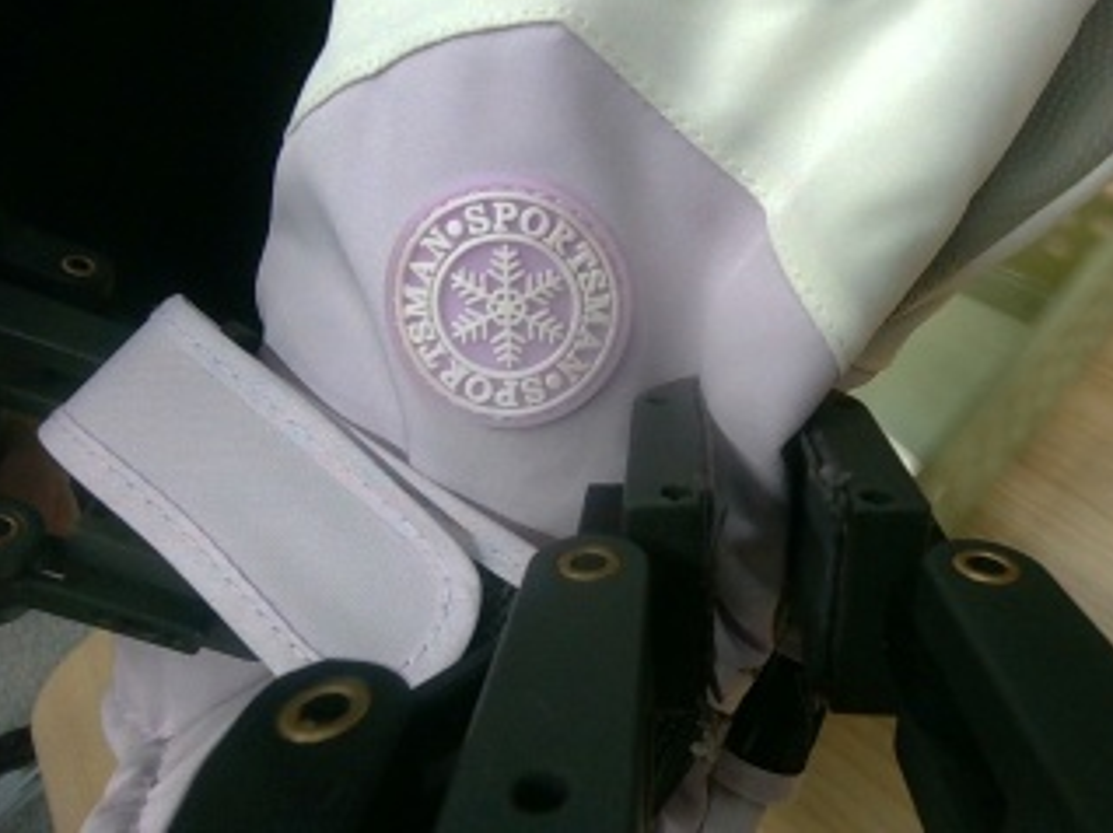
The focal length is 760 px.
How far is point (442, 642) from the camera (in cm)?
9.0
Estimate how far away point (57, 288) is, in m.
0.14
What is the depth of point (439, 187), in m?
0.09
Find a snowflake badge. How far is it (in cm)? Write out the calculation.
Position in the image: (505, 285)
Endpoints: (477, 190), (543, 419)
Span in pixels = √((543 − 477)² + (419 − 190)²) = 238 px
Actual span ≈ 2.9 cm
Depth = focal length × actual span ÷ span in pixels = 760 × 2.9 ÷ 238 = 9.3 cm
